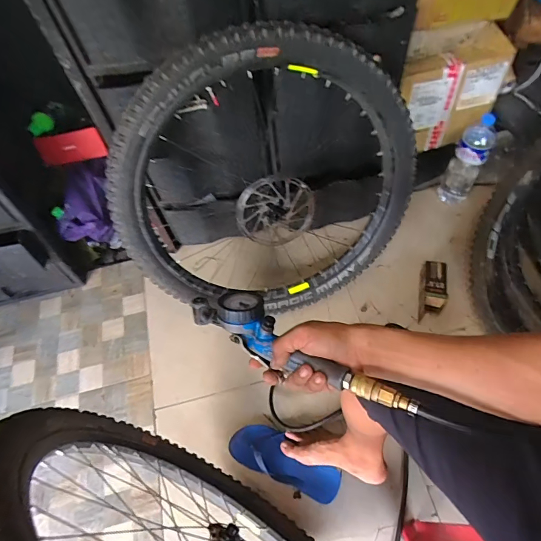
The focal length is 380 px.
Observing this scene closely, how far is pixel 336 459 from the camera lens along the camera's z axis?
81.3cm

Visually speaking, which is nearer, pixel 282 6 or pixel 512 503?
pixel 512 503

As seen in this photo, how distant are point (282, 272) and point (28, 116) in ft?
2.81

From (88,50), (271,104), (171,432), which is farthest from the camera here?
(171,432)

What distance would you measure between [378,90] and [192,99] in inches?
14.41

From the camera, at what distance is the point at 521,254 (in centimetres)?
102.0

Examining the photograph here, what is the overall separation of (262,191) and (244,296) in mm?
356

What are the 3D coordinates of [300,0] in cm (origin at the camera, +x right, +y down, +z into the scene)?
(5.8, -52.4, 73.7)

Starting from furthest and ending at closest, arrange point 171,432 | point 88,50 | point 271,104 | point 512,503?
point 171,432 → point 271,104 → point 88,50 → point 512,503

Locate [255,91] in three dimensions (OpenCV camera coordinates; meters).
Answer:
(-0.030, -0.357, 0.755)

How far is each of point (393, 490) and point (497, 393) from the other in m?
0.59

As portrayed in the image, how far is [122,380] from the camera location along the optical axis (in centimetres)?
103.9

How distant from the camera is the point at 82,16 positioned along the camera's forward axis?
0.64m

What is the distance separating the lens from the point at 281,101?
865 mm

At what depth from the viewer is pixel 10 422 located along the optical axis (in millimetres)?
489

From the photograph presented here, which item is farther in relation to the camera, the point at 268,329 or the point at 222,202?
the point at 222,202

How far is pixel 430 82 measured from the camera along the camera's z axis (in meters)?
0.94

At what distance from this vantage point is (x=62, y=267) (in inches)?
43.89

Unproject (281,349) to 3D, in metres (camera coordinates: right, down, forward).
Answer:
(0.013, 0.094, 0.453)

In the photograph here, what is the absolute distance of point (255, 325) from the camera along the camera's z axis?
49.3 centimetres

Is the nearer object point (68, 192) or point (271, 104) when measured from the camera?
point (271, 104)

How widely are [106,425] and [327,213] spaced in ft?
2.62

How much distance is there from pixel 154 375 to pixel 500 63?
1176 mm
